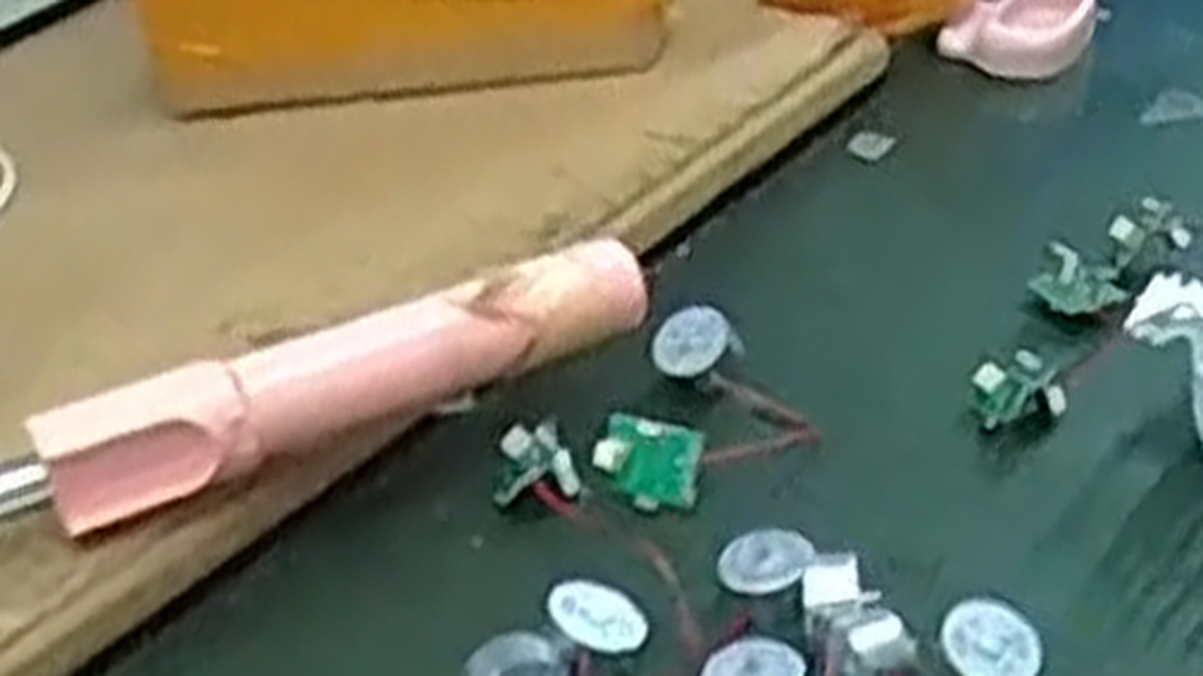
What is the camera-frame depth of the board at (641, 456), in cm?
51.4
